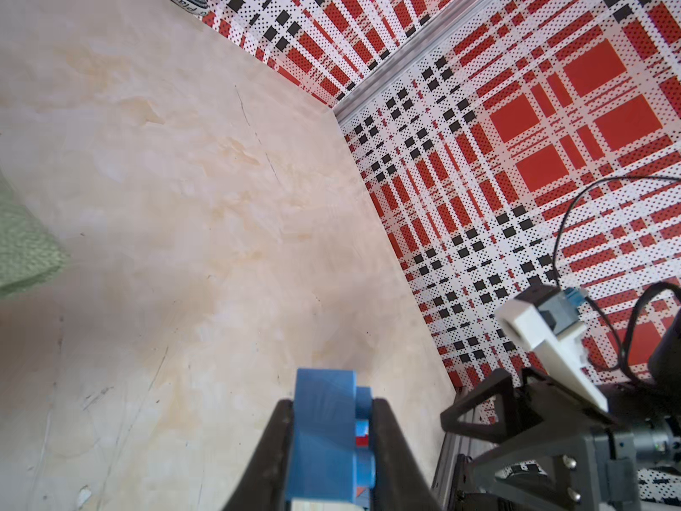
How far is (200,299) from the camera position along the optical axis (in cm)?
23.9

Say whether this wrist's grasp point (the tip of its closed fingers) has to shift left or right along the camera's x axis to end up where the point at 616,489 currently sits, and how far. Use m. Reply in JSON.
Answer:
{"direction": "right", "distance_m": 0.186}

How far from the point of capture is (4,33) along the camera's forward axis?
0.636 ft

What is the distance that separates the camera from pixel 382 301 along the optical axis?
0.527 meters

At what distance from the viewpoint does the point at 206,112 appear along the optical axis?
0.336 metres

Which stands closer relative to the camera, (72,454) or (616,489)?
(72,454)

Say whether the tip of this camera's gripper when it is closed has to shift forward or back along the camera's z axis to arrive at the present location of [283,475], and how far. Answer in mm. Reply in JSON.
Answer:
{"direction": "back", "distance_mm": 36}

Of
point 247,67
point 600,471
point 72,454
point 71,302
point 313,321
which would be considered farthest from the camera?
point 247,67

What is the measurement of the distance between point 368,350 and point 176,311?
0.925 ft

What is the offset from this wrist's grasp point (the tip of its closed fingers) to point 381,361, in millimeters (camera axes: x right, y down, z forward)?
(67, 102, 349)

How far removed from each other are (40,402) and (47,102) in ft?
0.637

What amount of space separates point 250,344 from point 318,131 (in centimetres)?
46.6

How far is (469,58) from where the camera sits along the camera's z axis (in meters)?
0.649

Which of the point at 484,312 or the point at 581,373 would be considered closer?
the point at 581,373

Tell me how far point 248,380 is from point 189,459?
0.067 meters

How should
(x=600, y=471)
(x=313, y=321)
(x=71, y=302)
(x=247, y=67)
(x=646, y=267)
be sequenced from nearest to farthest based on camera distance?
(x=71, y=302), (x=600, y=471), (x=313, y=321), (x=247, y=67), (x=646, y=267)

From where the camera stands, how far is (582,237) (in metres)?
0.588

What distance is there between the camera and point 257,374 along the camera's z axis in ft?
0.844

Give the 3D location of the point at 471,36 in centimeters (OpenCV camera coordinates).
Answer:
(29.0, -45.4, 64.3)

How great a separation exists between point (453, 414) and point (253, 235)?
0.870 ft

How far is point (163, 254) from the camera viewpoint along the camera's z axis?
227mm

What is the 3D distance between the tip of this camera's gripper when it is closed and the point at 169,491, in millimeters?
155

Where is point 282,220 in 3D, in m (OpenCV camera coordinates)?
(-0.077, -0.043, 0.377)

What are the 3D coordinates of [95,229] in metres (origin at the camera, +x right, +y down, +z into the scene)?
(-0.173, -0.017, 0.195)

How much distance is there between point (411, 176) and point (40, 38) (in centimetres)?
66.4

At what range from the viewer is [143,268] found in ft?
0.692
